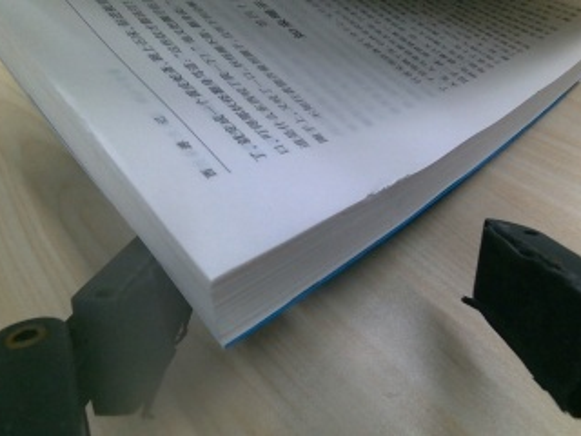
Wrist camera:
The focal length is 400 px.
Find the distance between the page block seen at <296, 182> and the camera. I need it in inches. 3.8 inches
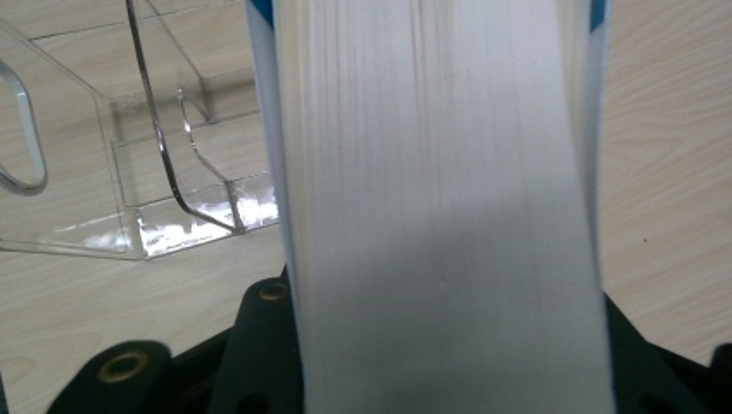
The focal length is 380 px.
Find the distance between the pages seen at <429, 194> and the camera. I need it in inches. 2.4 inches
